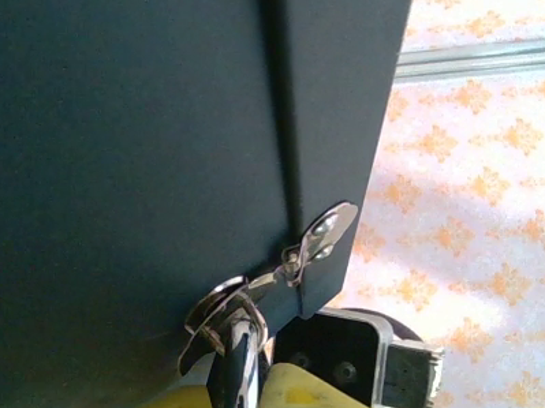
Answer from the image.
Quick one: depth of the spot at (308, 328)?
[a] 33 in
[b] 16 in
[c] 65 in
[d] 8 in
[d] 8 in
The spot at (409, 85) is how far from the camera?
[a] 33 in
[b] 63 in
[a] 33 in
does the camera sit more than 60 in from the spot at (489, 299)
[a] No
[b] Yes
[a] No
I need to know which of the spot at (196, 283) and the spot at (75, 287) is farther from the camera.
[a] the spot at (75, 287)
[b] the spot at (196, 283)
[b] the spot at (196, 283)
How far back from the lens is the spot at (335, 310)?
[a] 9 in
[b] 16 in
[a] 9 in
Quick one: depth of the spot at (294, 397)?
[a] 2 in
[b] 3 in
[b] 3 in
